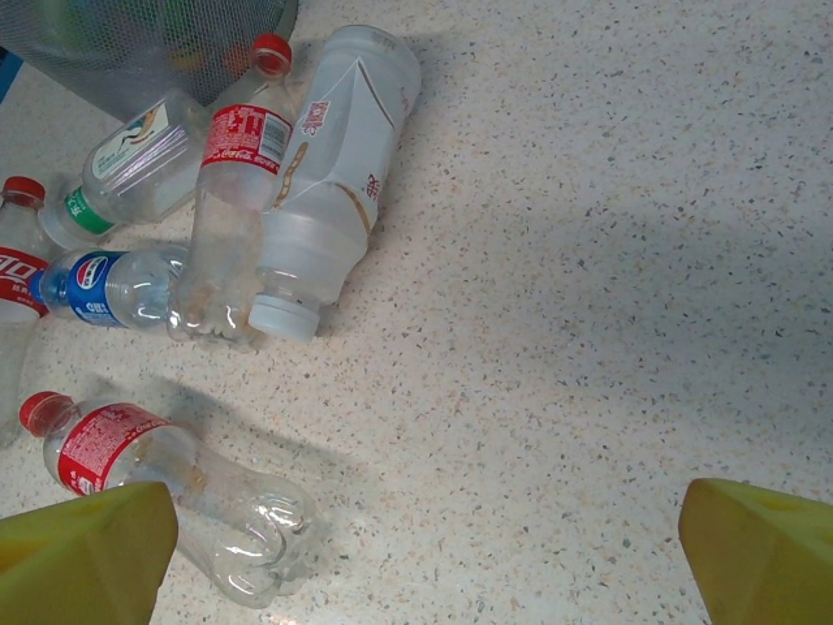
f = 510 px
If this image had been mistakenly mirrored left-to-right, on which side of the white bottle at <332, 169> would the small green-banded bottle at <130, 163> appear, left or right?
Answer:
right
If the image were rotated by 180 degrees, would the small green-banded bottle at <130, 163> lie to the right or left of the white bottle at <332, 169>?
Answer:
right
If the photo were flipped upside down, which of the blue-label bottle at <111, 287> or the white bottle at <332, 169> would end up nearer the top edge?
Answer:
the blue-label bottle
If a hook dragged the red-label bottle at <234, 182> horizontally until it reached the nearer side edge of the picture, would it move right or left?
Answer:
left
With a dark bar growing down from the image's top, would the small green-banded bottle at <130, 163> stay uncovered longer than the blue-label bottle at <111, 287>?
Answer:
no
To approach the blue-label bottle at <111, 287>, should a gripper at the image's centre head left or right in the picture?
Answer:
left
